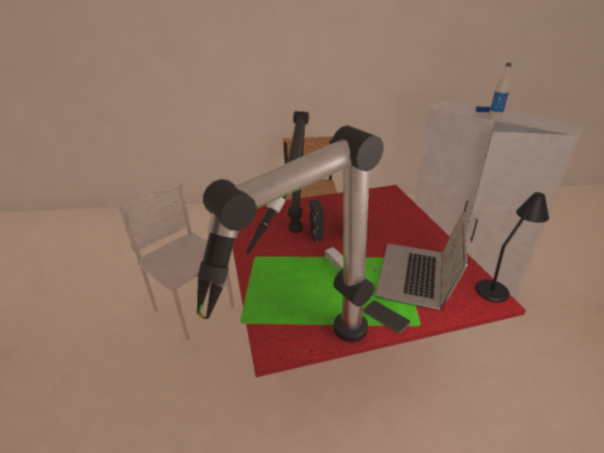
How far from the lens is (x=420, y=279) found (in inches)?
59.35

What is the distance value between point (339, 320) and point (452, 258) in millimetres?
500

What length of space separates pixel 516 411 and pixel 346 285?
1.542 meters

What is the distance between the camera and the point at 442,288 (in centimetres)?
144.2

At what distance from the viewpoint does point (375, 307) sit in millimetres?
1394

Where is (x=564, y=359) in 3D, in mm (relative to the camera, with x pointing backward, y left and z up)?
(-2301, -1580, -797)

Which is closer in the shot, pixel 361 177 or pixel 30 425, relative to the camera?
pixel 361 177

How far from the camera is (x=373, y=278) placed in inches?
60.53

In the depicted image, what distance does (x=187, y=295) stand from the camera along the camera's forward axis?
2827mm

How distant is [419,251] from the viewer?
1664mm

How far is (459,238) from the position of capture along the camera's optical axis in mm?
1440

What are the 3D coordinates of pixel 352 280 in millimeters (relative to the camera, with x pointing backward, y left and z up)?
(-1152, -152, -163)

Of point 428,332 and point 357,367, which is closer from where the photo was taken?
point 428,332

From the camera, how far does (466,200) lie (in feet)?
8.368

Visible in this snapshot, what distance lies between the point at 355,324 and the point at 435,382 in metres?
1.238

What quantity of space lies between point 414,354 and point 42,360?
2298 millimetres
